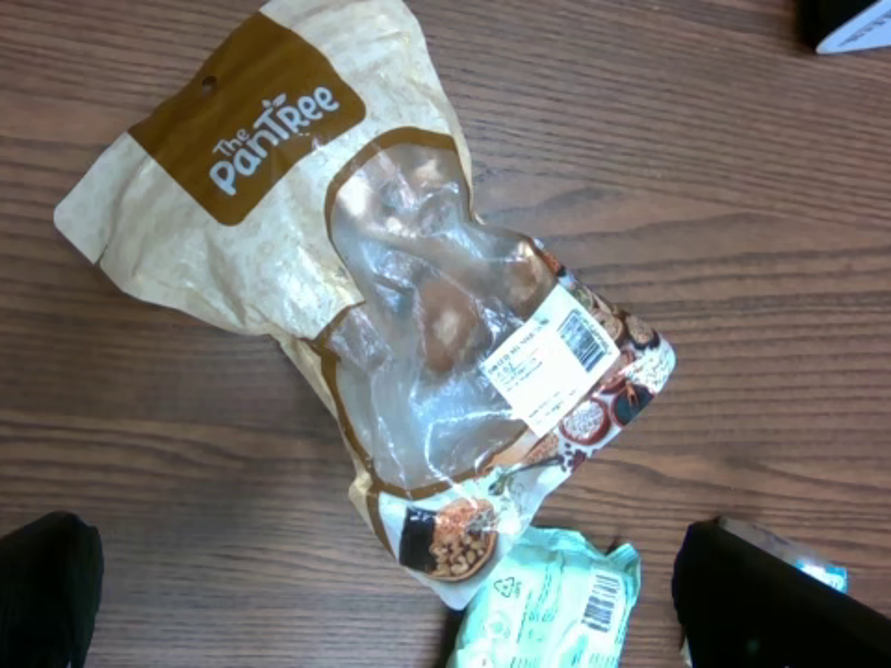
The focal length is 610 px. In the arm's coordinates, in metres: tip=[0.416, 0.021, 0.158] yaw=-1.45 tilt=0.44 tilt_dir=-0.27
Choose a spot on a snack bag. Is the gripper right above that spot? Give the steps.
Snack bag: pixel (266, 212)
Where the gripper would land: (311, 395)
Error right in the image ≈ -0.019 m
Error up in the image ≈ 0.069 m
Image right, in the arm's axes = (cos(yaw), sin(yaw)) = (cos(-1.45), sin(-1.45)) = (0.121, -0.993)
Image up, in the arm's axes = (-sin(yaw), cos(yaw)) = (0.993, 0.121)
Move = error right × image right + error up × image up = -0.019 × (0.121, -0.993) + 0.069 × (0.993, 0.121) = (0.066, 0.027) m
Goal = tip + move = (0.416, 0.021) + (0.066, 0.027) = (0.482, 0.048) m
Distance to move = √(0.066² + 0.027²) = 0.071 m
Lined up (within 0.02 m)? 0.071 ≥ 0.02, so no
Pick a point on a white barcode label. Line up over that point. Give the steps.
White barcode label: pixel (548, 364)
Where the gripper would land: (311, 395)
Error right in the image ≈ 0.089 m
Error up in the image ≈ 0.016 m
Image right, in the arm's axes = (cos(yaw), sin(yaw)) = (cos(-1.45), sin(-1.45)) = (0.121, -0.993)
Image up, in the arm's axes = (-sin(yaw), cos(yaw)) = (0.993, 0.121)
Move = error right × image right + error up × image up = 0.089 × (0.121, -0.993) + 0.016 × (0.993, 0.121) = (0.027, -0.086) m
Goal = tip + move = (0.416, 0.021) + (0.027, -0.086) = (0.443, -0.065) m
Distance to move = √(0.027² + (-0.086)²) = 0.090 m
Lined up already (within 0.02 m)? 0.090 ≥ 0.02, so no
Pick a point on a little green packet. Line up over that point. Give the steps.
Little green packet: pixel (555, 600)
Where the gripper would land: (311, 395)
Error right in the image ≈ 0.103 m
Error up in the image ≈ -0.087 m
Image right, in the arm's axes = (cos(yaw), sin(yaw)) = (cos(-1.45), sin(-1.45)) = (0.121, -0.993)
Image up, in the arm's axes = (-sin(yaw), cos(yaw)) = (0.993, 0.121)
Move = error right × image right + error up × image up = 0.103 × (0.121, -0.993) + (-0.087) × (0.993, 0.121) = (-0.074, -0.113) m
Goal = tip + move = (0.416, 0.021) + (-0.074, -0.113) = (0.342, -0.092) m
Distance to move = √((-0.074)² + (-0.113)²) = 0.135 m
Lined up already (within 0.02 m)? 0.135 ≥ 0.02, so no
